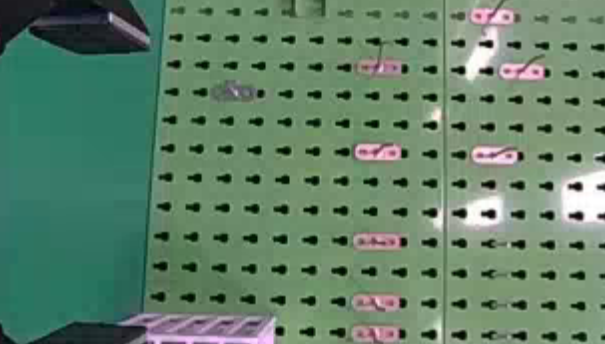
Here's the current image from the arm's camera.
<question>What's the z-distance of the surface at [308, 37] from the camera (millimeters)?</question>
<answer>That's 768 millimeters.</answer>
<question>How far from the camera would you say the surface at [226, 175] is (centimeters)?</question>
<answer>About 76.9 centimeters.</answer>
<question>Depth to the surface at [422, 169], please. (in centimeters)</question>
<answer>71.7 centimeters, roughly.</answer>
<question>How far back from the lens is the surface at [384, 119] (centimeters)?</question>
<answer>The camera is 73.6 centimeters from the surface at [384, 119].</answer>
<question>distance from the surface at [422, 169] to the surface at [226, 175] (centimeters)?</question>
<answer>Looks like 33.8 centimeters.</answer>
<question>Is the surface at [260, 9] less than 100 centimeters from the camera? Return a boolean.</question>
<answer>True</answer>
